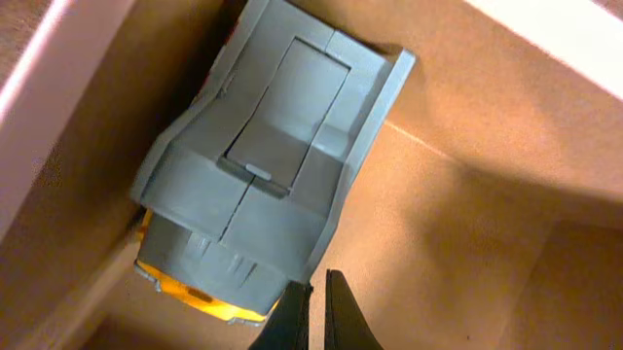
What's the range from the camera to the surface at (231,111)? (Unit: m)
approx. 0.100 meters
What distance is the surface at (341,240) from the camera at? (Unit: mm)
approx. 153 millimeters
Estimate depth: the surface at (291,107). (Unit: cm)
approx. 10.4 centimeters
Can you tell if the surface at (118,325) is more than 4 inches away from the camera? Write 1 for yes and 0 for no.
1
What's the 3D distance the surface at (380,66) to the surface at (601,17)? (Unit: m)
approx. 0.054 meters
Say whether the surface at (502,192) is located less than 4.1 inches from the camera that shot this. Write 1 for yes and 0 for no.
0
